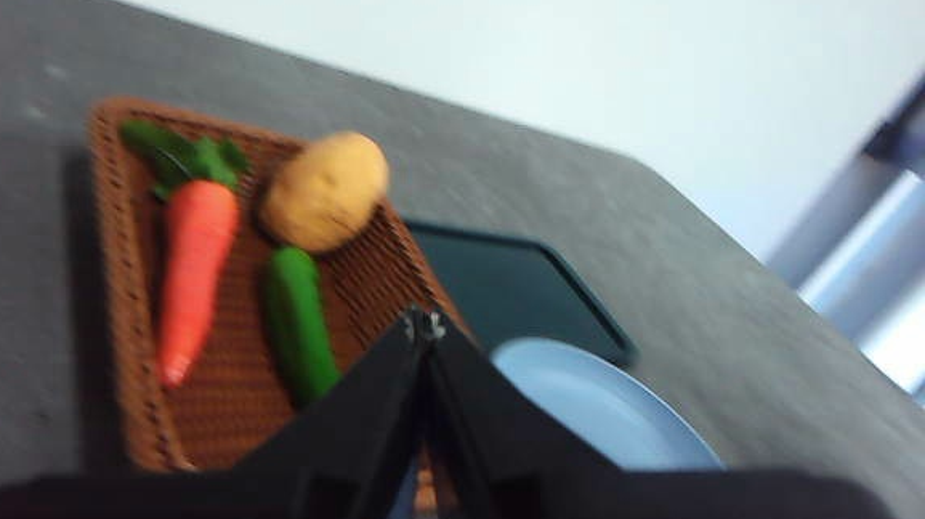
the basket at (116, 282) fingertip range (cm) = 23
